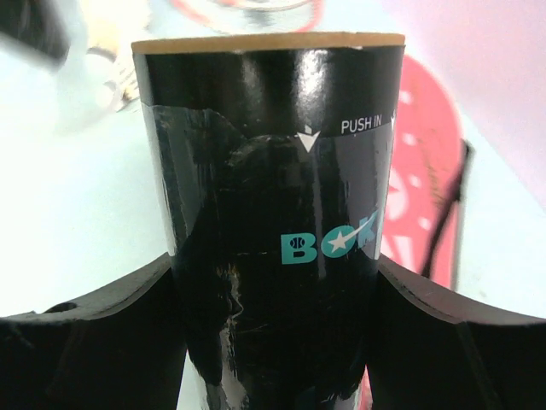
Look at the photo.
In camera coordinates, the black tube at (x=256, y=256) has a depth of 3.1 in.
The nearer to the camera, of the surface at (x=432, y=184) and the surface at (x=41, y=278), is the surface at (x=41, y=278).
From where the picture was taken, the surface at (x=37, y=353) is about 1.4 in away.
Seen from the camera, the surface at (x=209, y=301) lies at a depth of 3.4 in.
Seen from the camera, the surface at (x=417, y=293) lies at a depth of 3.3 in.
